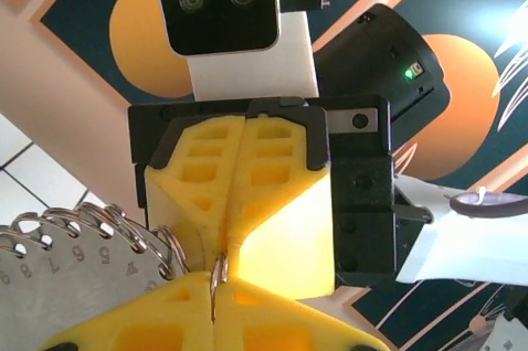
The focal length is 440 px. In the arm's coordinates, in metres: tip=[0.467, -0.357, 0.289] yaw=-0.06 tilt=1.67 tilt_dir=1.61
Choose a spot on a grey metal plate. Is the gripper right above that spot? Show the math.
Grey metal plate: at (19, 296)
Going straight down, the gripper lands at: (210, 297)
Offset right in the image ≈ -0.028 m
Offset up in the image ≈ 0.018 m
Image right, in the arm's axes = (cos(yaw), sin(yaw)) = (cos(-0.06), sin(-0.06)) = (0.998, -0.060)
Image up, in the arm's axes = (-sin(yaw), cos(yaw)) = (0.060, 0.998)
Move = offset right * image right + offset up * image up = -0.028 * (0.998, -0.060) + 0.018 * (0.060, 0.998) = (-0.027, 0.020) m
Target = tip + move = (0.467, -0.357) + (-0.027, 0.020) = (0.440, -0.337) m
Length of the move = sqrt((-0.027)^2 + 0.020^2) = 0.034 m
Lined up (within 0.02 m)? 0.034 >= 0.02, so no
